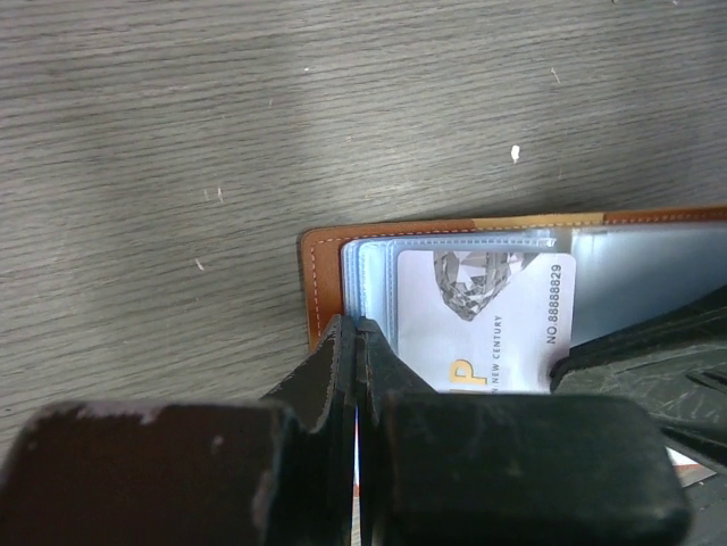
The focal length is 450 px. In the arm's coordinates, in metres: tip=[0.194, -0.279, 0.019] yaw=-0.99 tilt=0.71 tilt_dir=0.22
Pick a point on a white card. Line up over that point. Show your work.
White card: pixel (483, 317)
Going straight down, the gripper lands at: (348, 323)
Error right in the image: about 0.039 m
Error up in the image: about 0.005 m
Image right, in the arm's axes = (cos(yaw), sin(yaw)) = (cos(-0.99), sin(-0.99)) = (0.549, -0.836)
Image up, in the arm's axes = (-sin(yaw), cos(yaw)) = (0.836, 0.549)
Move = error right * image right + error up * image up = 0.039 * (0.549, -0.836) + 0.005 * (0.836, 0.549) = (0.026, -0.030) m
Target = tip + move = (0.194, -0.279) + (0.026, -0.030) = (0.220, -0.309) m
Length of the move = sqrt(0.026^2 + (-0.030)^2) = 0.040 m
Already lined up (within 0.02 m)? 0.040 >= 0.02, so no
